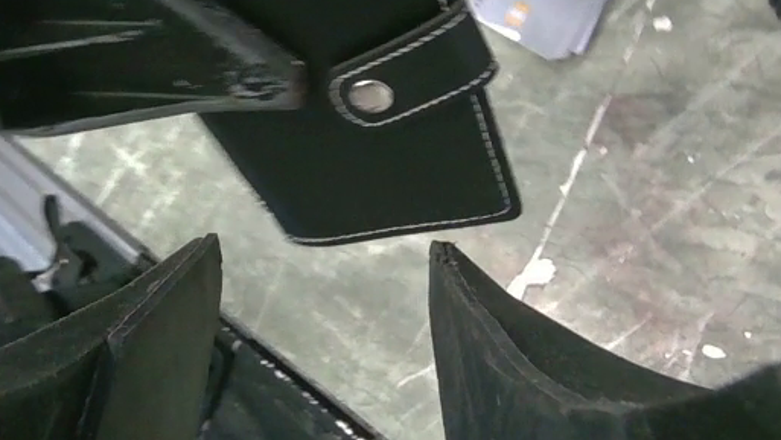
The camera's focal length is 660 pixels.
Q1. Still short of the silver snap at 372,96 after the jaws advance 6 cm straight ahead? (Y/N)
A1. N

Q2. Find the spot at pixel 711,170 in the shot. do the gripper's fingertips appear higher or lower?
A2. lower

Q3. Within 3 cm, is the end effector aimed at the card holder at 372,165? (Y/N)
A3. Y

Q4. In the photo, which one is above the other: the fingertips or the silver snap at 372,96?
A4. the silver snap at 372,96

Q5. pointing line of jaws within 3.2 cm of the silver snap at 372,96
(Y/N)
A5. Y

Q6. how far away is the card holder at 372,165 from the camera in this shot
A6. 18.5 cm

